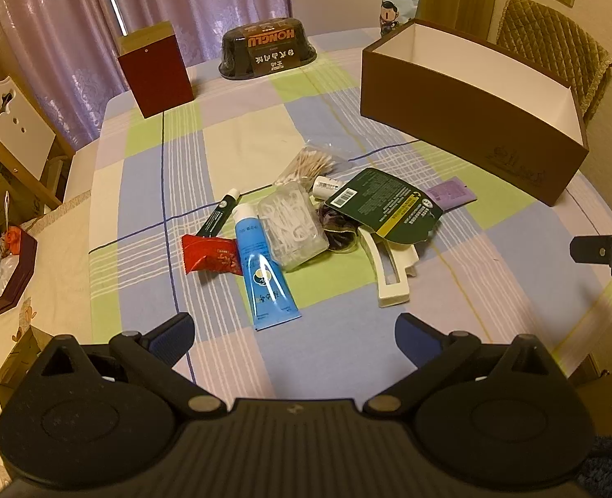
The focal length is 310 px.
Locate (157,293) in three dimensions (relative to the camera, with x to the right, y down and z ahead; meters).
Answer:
(-0.172, 0.052, 0.324)

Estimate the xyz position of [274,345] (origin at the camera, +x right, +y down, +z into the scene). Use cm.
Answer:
(-3.0, 9.4, 28.9)

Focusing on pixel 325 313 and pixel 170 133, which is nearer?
pixel 325 313

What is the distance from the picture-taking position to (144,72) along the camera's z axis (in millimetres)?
426

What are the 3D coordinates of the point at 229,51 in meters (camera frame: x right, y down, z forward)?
(-0.150, -0.393, 0.509)

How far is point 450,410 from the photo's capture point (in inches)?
2.17

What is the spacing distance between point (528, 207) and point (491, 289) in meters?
0.159

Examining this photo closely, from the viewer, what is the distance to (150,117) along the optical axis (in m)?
0.505

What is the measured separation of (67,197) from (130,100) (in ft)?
2.067

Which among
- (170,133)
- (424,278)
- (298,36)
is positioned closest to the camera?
(424,278)

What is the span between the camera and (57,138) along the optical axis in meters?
0.934

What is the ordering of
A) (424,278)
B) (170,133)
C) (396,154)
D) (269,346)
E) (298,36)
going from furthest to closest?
(298,36) → (170,133) → (396,154) → (424,278) → (269,346)

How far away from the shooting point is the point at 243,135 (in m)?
0.453

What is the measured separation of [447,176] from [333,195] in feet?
0.591

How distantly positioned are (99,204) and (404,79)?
19.31 inches

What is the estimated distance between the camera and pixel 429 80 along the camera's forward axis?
33.9cm

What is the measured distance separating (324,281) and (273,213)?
94 millimetres

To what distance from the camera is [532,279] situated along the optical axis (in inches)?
11.80

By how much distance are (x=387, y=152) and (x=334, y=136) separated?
8.2 centimetres

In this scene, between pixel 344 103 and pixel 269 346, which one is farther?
pixel 344 103

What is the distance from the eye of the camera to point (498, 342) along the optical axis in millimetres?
269

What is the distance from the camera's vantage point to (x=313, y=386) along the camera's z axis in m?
0.267

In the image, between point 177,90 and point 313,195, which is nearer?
point 313,195
